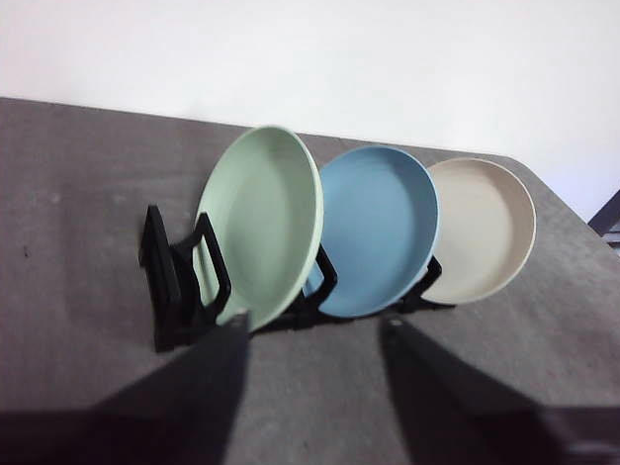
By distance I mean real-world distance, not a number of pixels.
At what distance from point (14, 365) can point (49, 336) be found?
1.40 inches

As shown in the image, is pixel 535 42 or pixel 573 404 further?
pixel 535 42

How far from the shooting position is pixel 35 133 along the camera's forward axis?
1.923ft

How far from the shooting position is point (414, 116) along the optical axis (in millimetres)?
908

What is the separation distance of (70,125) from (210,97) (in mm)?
205

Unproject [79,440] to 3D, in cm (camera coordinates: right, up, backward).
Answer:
(-2.7, -2.5, -5.3)

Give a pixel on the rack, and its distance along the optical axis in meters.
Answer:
(175, 282), 0.398 meters

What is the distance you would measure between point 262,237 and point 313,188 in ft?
0.341

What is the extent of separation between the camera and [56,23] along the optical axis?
568 mm

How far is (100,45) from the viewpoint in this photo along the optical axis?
1.987 feet

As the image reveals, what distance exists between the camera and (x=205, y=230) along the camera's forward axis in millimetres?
465

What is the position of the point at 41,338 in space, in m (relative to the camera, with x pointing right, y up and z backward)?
(-0.235, -0.093, -0.397)

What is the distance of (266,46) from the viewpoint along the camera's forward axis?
2.255 feet

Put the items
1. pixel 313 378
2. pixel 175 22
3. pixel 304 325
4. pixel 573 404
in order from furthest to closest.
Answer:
pixel 175 22, pixel 573 404, pixel 304 325, pixel 313 378

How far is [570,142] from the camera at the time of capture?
46.81 inches

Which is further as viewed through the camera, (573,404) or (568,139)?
(568,139)

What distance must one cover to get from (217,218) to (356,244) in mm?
160

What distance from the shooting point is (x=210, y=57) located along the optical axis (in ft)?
2.204
